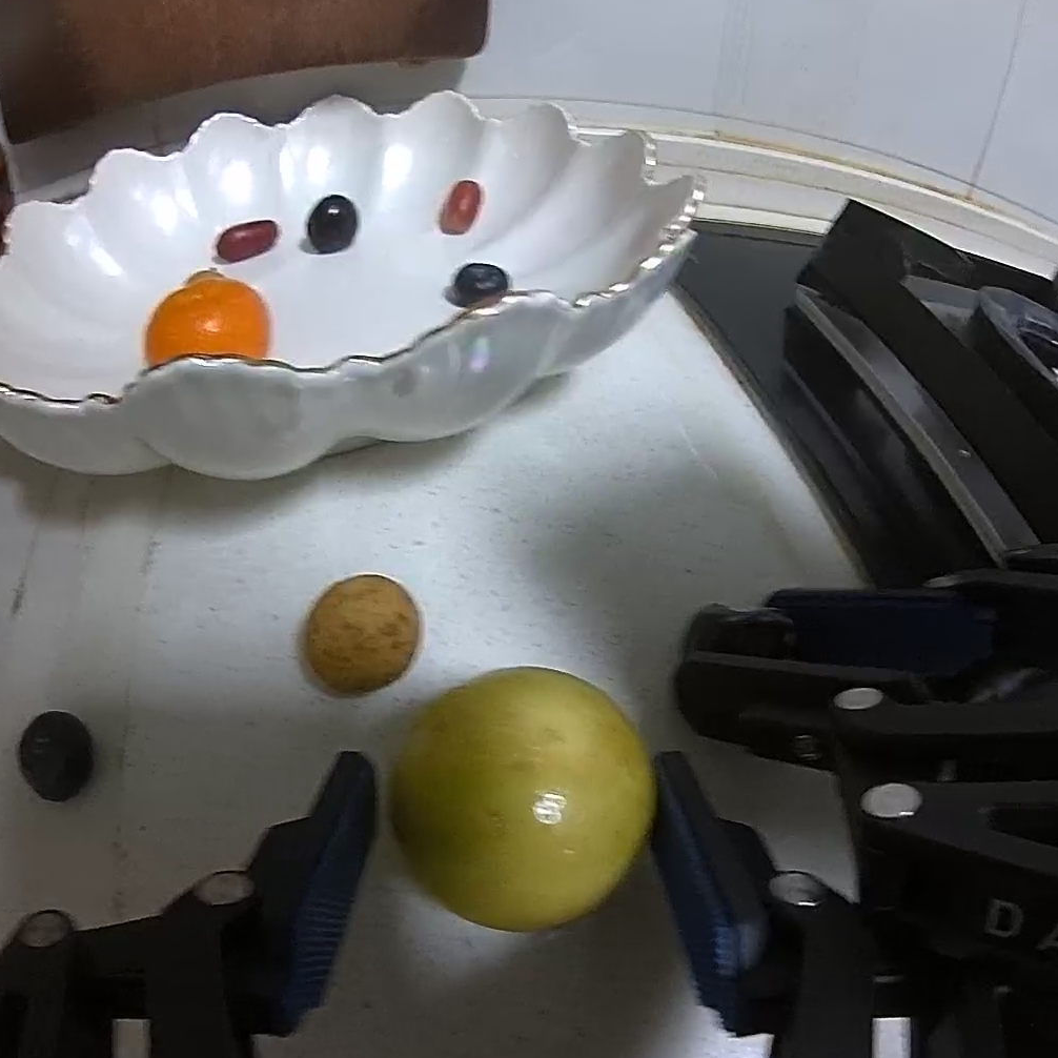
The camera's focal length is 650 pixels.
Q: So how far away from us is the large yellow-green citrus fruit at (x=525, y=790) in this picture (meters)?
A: That's 0.093 m.
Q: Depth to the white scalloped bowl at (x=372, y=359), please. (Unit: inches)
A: 4.8 in or so.
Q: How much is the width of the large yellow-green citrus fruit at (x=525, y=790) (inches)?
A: That'd be about 1.7 in.
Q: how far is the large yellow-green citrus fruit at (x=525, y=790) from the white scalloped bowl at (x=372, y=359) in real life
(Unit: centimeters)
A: About 8.8 cm apart.
